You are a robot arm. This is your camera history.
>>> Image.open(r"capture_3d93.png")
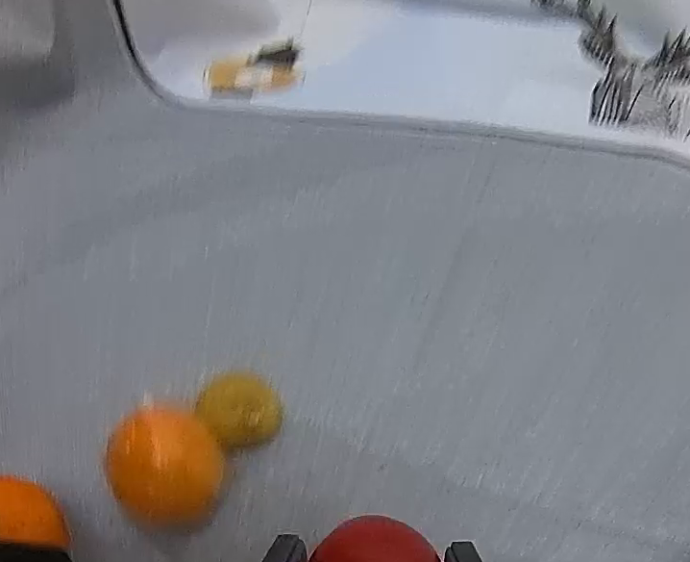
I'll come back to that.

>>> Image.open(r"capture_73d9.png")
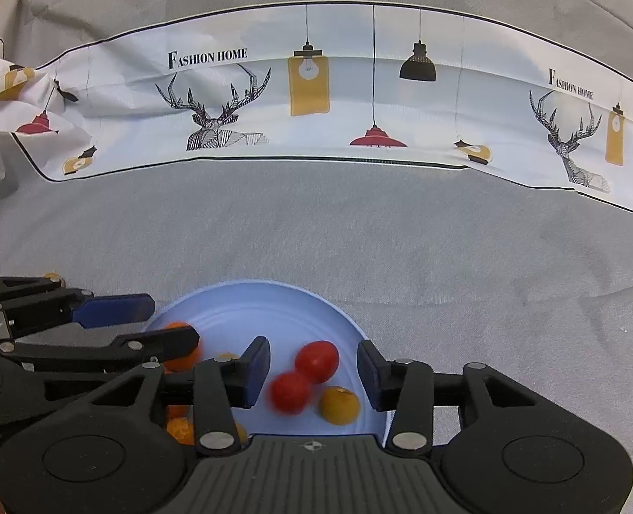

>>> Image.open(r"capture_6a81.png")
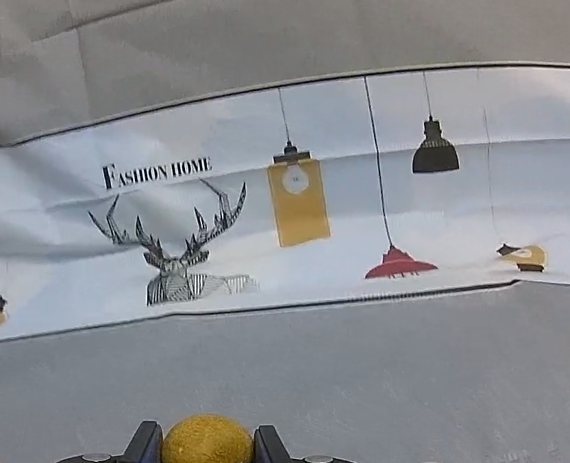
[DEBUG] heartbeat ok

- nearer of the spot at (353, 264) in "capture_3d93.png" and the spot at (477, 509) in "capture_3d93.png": spot at (477, 509) in "capture_3d93.png"
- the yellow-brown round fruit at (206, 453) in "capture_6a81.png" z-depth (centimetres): 12.2
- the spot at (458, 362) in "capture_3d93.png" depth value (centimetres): 26.9
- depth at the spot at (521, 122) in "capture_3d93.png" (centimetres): 38.9
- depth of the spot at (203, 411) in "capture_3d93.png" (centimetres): 23.8
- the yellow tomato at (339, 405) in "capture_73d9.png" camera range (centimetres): 20.1
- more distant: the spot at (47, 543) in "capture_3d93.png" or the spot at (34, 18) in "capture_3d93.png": spot at (34, 18) in "capture_3d93.png"
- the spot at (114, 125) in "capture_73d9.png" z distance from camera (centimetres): 47.1
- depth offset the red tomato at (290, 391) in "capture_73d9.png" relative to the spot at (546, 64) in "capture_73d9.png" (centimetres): -17.6
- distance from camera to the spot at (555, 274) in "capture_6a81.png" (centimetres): 50.0
